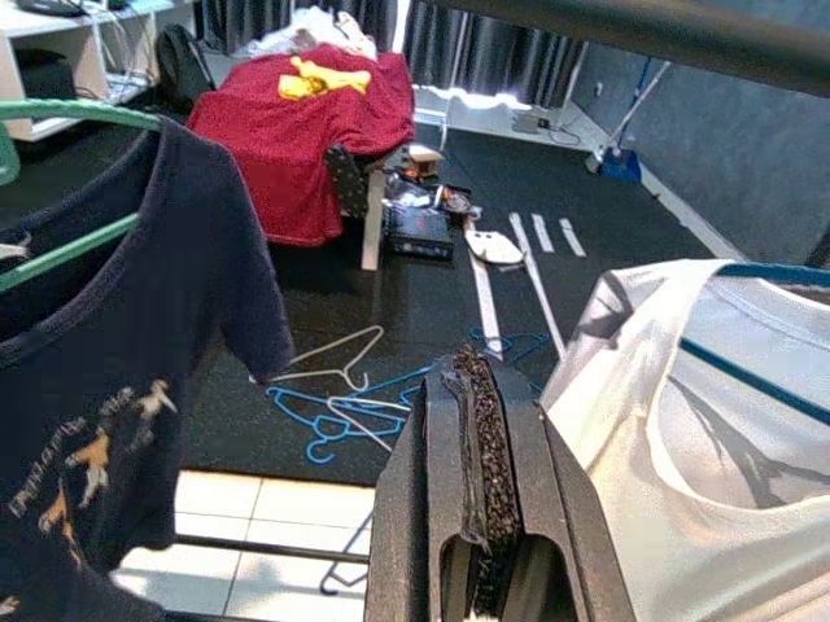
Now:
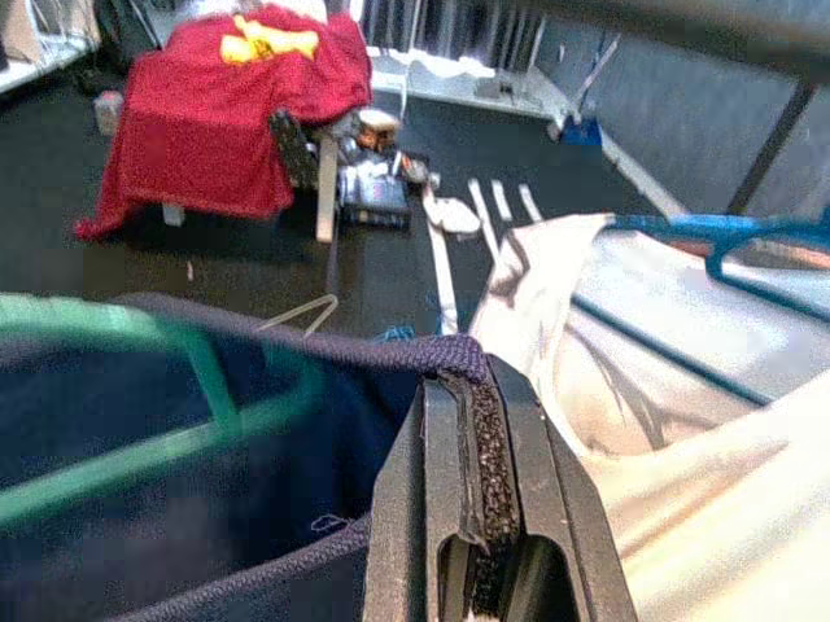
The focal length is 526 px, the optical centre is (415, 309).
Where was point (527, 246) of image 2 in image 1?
[627, 287]
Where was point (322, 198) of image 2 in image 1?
[368, 229]
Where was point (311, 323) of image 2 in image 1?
[358, 353]
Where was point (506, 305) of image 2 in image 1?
[608, 346]
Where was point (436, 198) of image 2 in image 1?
[478, 230]
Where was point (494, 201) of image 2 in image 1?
[535, 234]
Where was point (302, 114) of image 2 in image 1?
[357, 149]
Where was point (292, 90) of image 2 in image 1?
[347, 125]
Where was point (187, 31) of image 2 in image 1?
[245, 71]
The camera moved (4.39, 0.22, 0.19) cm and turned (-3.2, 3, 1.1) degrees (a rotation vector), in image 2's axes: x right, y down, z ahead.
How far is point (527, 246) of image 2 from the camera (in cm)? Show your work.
In image 1: (627, 287)
Lens distortion: small
Corrected for the turn = (627, 287) rotated by (3.2, -3, -1.1) degrees = (596, 254)
Disparity in x = 596 - 527 = 69 px
Pixels from centre = 596 - 415 = 181 px
Depth = (focal length · move right - pixels from centre · move ahead) / disparity = (526 · 4.39 - 181 · 0.19) / 69 = (2309.14 - 34.39) / 69 = 2274.75 / 69 = 33.0 cm
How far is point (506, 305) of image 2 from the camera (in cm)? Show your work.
In image 1: (608, 346)
Lens distortion: small
Corrected for the turn = (608, 346) rotated by (3.2, -3, -1.1) degrees = (577, 313)
Disparity in x = 577 - 506 = 71 px
Pixels from centre = 577 - 415 = 162 px
Depth = (focal length · move right - pixels from centre · move ahead) / disparity = (526 · 4.39 - 162 · 0.19) / 71 = (2309.14 - 30.78) / 71 = 2278.36 / 71 = 32.1 cm
